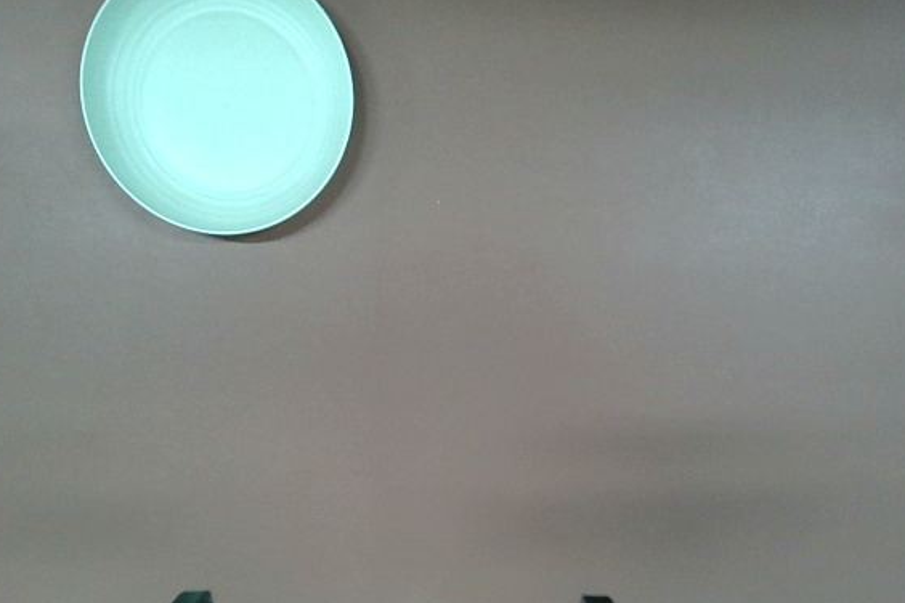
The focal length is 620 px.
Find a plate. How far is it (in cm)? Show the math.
Pixel: (217, 97)
Edges: (84, 113), (352, 113)
Size in pixels = 352 - 84 = 268 px
Physical size ~ 22.5 cm
Depth = focal length * physical size / size in pixels = 620 * 22.5 / 268 = 52.1 cm
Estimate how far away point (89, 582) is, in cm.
60.6
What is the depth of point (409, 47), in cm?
54.0
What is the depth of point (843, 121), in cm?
56.3
